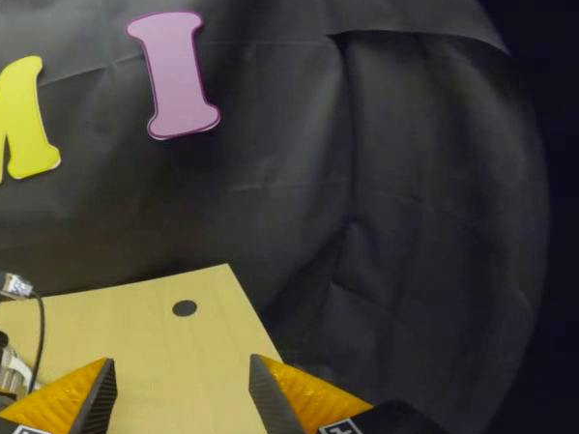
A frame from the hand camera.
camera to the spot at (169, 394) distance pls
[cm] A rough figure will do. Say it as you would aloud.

forty-three centimetres

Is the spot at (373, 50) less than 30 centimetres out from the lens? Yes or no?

no

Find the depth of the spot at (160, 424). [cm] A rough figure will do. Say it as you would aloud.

thirty-seven centimetres

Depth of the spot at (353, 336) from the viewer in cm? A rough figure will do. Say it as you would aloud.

one hundred four centimetres

